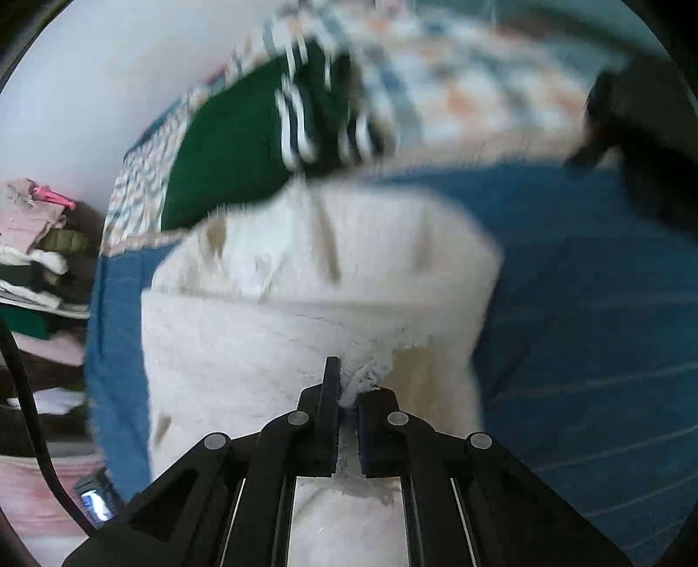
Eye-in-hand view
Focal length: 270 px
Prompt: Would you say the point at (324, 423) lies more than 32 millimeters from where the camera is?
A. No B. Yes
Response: B. Yes

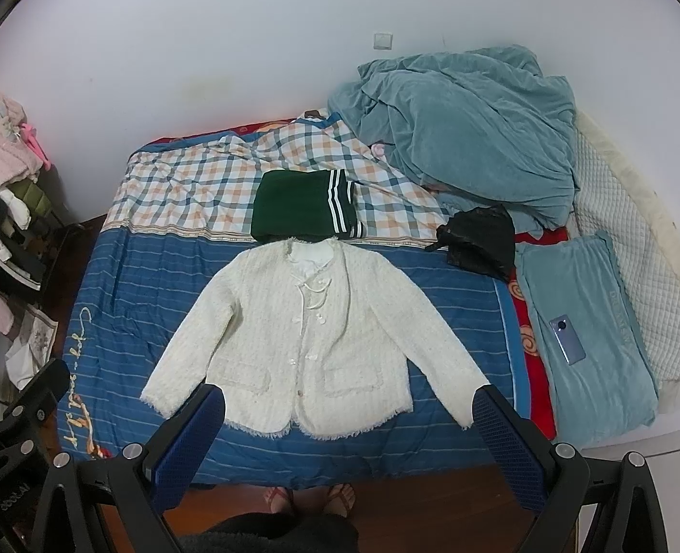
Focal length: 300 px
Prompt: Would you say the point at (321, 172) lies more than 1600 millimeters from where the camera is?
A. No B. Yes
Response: A. No

